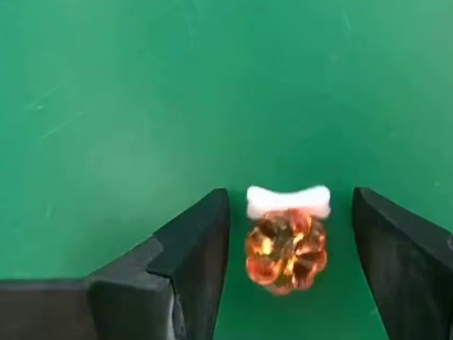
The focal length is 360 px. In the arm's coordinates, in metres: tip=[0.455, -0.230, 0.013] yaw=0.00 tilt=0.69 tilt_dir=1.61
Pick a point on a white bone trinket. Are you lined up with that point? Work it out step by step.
White bone trinket: pixel (287, 199)
Spot straight below the gripper: (290, 208)
Gap right in the picture ≈ -0.002 m
Gap up in the picture ≈ 0.001 m
Picture right, in the arm's axes = (cos(yaw), sin(yaw)) = (cos(0.00), sin(0.00)) = (1.000, 0.000)
Picture up, in the arm's axes = (-sin(yaw), cos(yaw)) = (0.000, 1.000)
Move = gap right * picture right + gap up * picture up = -0.002 * (1.000, 0.000) + 0.001 * (0.000, 1.000) = (-0.002, 0.001) m
New position = tip + move = (0.455, -0.230) + (-0.002, 0.001) = (0.453, -0.229) m
Distance to move = sqrt((-0.002)^2 + 0.001^2) = 0.002 m
Lined up (within 0.02 m)? 0.002 < 0.02, so yes
